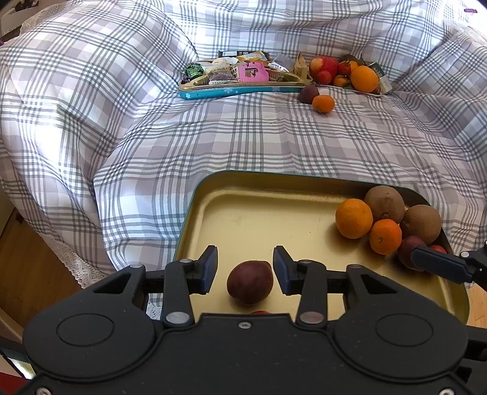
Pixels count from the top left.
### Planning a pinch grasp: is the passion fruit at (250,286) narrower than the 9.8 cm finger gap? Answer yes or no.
Yes

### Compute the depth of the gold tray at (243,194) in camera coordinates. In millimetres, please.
Close to 272 mm.

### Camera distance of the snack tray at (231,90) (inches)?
Depth: 16.9 in.

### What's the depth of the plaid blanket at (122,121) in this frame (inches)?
Depth: 15.5 in.

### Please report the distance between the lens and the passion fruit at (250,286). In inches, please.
Approximately 6.8 in.

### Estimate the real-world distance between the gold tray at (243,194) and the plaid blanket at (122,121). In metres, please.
Approximately 0.316 m.

